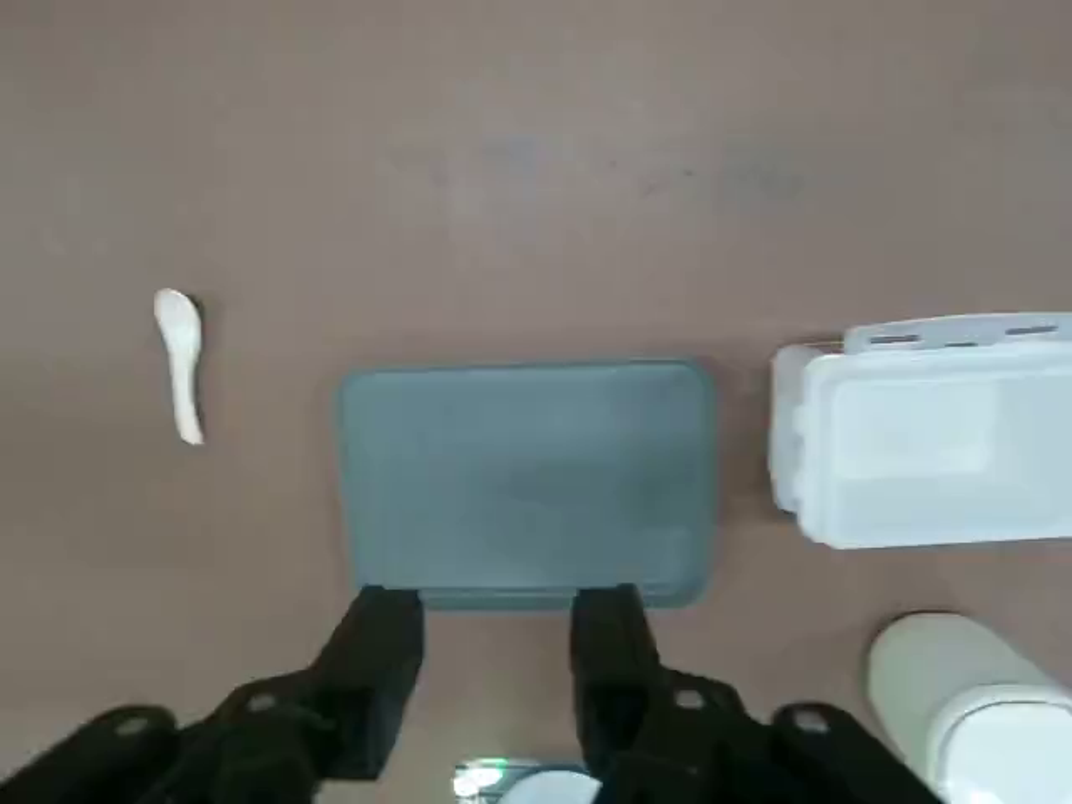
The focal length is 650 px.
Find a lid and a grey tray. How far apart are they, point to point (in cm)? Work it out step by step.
Lid: pixel (1002, 754), depth: about 49.2 cm
Grey tray: pixel (508, 486), depth: about 62.2 cm
Gap in the image plane: about 42.9 cm
Depth gap = 62.2 - 49.2 = 13.0 cm
Total distance = sqrt(gap in the image plane^2 + depth gap^2) = sqrt(42.9^2 + 13.0^2) = 44.8 cm
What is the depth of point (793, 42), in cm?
52.5
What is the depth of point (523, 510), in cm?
62.7
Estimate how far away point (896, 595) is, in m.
0.64
